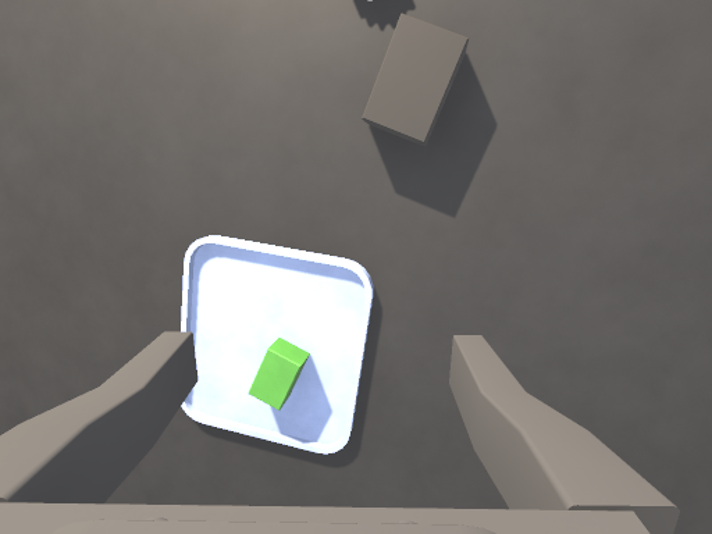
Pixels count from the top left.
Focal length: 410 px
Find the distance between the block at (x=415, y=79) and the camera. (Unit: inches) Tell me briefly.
That's 12.6 in.
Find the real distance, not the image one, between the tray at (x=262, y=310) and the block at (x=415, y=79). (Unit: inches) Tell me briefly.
Around 10.1 in, point to point.
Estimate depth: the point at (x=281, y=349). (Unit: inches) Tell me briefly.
Looks like 15.7 in.
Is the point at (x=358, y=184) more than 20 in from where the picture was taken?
no
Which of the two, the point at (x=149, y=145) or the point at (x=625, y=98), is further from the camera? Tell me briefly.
My answer is the point at (x=149, y=145).
